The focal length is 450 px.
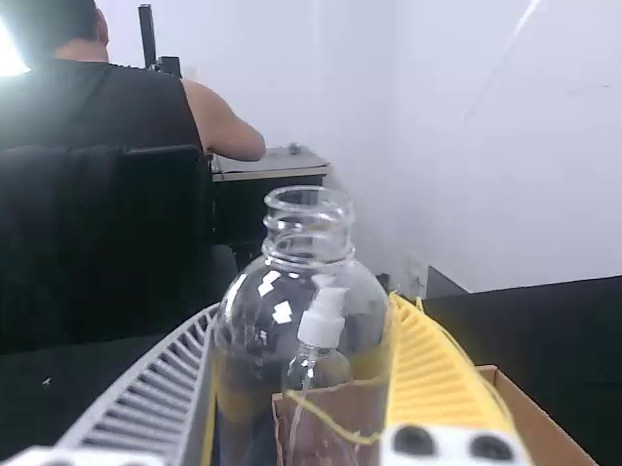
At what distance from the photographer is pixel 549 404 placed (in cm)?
38.0

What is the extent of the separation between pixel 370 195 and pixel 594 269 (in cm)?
100.2

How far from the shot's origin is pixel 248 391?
0.105 metres

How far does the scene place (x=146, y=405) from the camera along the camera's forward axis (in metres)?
0.086

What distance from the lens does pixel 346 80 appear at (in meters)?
1.861

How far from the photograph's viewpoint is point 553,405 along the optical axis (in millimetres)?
379

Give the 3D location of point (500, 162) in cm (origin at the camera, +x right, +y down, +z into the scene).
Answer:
(47.6, -17.7, 116.5)

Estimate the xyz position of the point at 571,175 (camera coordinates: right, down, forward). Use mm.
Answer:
(529, -117, 947)

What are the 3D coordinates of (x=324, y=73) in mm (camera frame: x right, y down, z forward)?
(58, -695, 1987)

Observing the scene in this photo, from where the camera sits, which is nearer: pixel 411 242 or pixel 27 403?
pixel 27 403

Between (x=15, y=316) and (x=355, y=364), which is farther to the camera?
(x=15, y=316)

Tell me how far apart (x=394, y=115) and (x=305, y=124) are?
520 millimetres

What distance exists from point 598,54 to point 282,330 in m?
0.991

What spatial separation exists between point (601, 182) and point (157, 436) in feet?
3.244

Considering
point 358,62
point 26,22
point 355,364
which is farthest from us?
point 358,62

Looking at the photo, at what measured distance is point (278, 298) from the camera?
106 millimetres

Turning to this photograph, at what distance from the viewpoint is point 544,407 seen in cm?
37.6

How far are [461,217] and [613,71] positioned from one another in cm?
58.6

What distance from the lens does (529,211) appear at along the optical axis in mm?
1083

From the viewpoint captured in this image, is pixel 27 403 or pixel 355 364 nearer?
pixel 355 364

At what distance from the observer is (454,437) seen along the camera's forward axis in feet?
0.253

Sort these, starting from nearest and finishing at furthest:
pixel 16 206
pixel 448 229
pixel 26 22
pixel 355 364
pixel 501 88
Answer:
1. pixel 355 364
2. pixel 16 206
3. pixel 26 22
4. pixel 501 88
5. pixel 448 229

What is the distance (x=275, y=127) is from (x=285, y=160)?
0.170 metres
